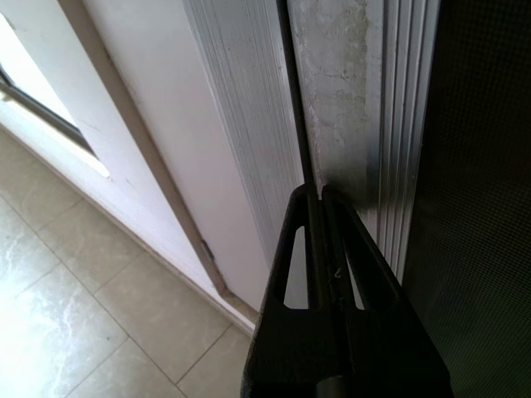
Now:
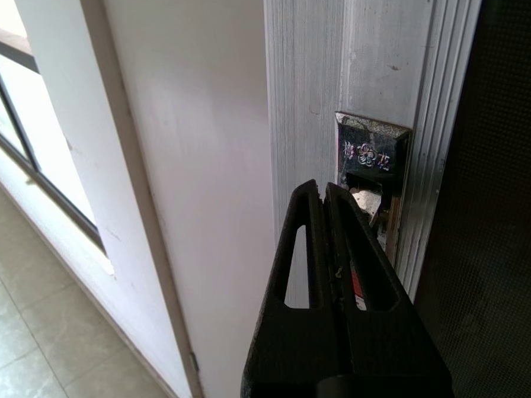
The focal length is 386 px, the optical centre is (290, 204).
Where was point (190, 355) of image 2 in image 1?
[201, 243]
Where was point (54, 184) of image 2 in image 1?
[31, 96]
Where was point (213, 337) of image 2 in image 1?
[217, 217]
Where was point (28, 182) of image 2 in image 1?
[5, 98]
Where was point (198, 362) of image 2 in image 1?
[211, 249]
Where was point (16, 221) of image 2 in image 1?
[12, 147]
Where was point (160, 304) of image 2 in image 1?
[157, 194]
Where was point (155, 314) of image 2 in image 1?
[157, 207]
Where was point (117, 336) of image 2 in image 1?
[134, 242]
